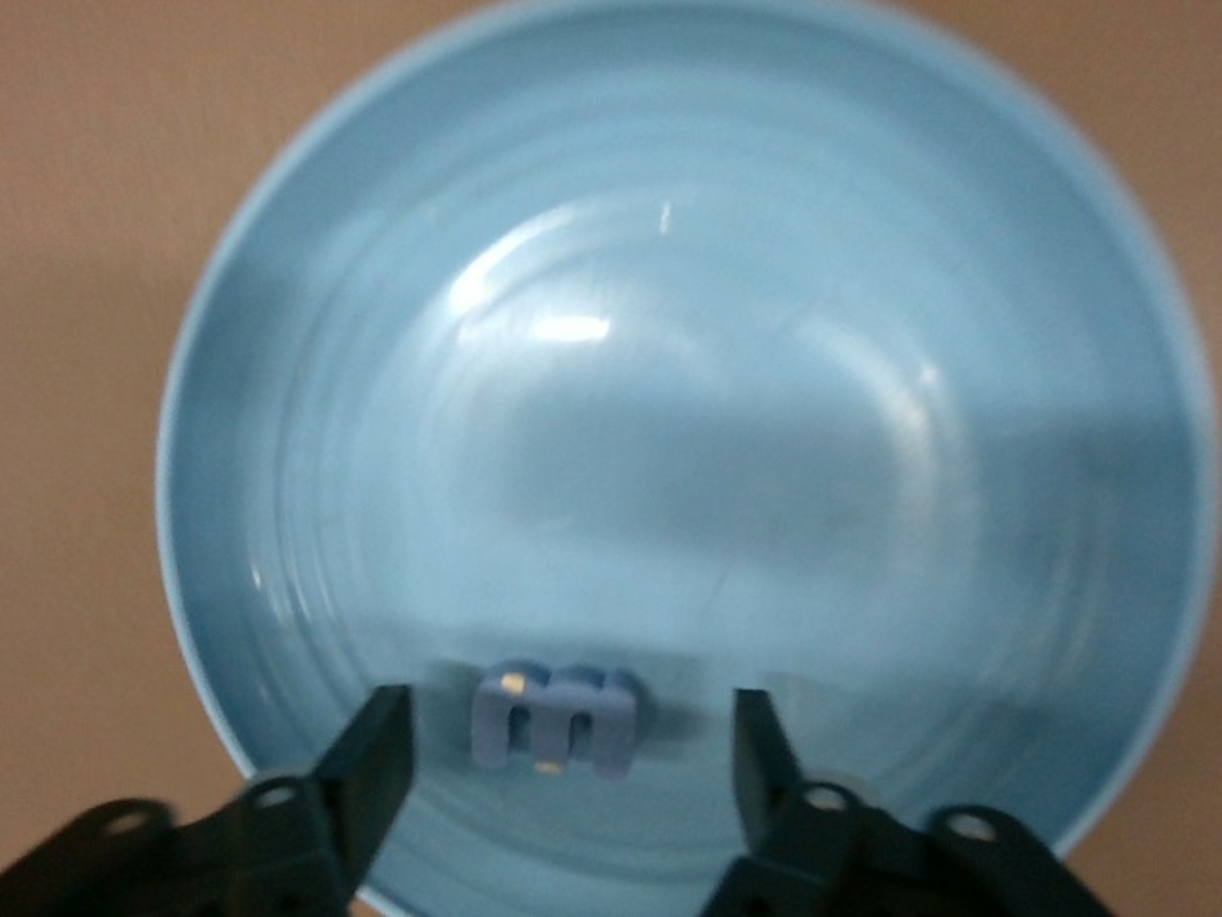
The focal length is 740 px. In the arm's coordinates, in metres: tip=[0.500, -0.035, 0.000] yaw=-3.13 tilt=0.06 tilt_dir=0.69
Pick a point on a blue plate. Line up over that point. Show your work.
Blue plate: pixel (707, 348)
Where the gripper would land: (570, 746)
Error right in the picture ≈ 0.031 m
Error up in the picture ≈ 0.087 m
Picture right, in the arm's axes = (cos(yaw), sin(yaw)) = (cos(-3.13), sin(-3.13)) = (-1.000, -0.012)
Picture up, in the arm's axes = (-sin(yaw), cos(yaw)) = (0.012, -1.000)
Move = error right * picture right + error up * picture up = 0.031 * (-1.000, -0.012) + 0.087 * (0.012, -1.000) = (-0.030, -0.087) m
Target = tip + move = (0.500, -0.035) + (-0.030, -0.087) = (0.470, -0.122) m
Distance to move = sqrt((-0.030)^2 + (-0.087)^2) = 0.092 m
Lined up before the move (within 0.02 m)? 0.092 >= 0.02, so no
